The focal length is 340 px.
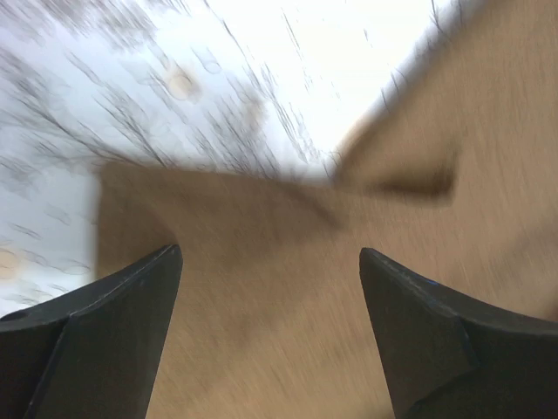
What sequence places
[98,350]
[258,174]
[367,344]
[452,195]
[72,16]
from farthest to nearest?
[367,344]
[452,195]
[258,174]
[72,16]
[98,350]

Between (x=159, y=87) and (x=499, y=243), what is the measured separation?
0.825 feet

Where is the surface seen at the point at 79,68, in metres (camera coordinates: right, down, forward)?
(-0.062, -0.046, 0.109)

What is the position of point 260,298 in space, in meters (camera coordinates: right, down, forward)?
(-0.006, 0.047, 0.187)

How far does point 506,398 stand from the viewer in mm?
61

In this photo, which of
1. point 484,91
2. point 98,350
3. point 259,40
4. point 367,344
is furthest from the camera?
point 367,344

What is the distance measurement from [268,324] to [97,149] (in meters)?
0.132

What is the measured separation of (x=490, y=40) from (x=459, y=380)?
0.527 feet

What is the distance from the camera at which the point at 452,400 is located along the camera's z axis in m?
0.074

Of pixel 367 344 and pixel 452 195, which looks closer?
pixel 452 195

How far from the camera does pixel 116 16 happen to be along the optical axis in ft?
0.349

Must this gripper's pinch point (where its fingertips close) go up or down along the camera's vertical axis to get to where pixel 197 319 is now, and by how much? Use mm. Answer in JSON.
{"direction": "down", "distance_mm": 38}

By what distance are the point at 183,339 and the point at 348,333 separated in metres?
0.113

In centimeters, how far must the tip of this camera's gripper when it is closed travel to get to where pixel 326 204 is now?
4.3

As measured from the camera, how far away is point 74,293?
91mm

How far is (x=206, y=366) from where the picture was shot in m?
0.198

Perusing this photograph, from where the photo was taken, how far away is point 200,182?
0.469 feet

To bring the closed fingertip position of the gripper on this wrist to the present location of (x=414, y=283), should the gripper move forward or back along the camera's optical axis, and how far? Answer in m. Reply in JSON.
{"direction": "back", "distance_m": 0.050}

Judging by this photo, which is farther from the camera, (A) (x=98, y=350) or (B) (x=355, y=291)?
(B) (x=355, y=291)

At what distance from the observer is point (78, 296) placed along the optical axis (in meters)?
0.089

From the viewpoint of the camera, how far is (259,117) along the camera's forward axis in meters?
0.138

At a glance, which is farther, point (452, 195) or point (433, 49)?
point (452, 195)

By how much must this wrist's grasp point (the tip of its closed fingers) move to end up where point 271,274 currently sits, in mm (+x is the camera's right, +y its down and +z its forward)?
(1, 15, 32)

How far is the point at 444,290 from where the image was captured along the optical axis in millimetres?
95

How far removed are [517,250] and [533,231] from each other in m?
0.018

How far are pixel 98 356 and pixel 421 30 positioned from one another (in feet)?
0.551

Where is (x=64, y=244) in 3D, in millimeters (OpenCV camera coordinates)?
(-83, 13, 135)
